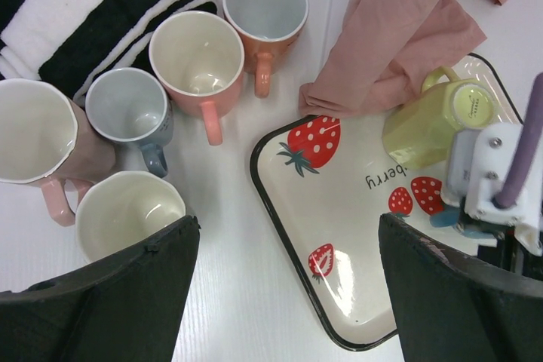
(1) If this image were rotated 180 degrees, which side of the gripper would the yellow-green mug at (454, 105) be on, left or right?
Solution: left
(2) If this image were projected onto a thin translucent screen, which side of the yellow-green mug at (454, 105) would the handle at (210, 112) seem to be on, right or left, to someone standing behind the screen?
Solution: right
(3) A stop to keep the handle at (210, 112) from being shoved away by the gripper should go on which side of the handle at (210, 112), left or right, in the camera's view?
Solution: left
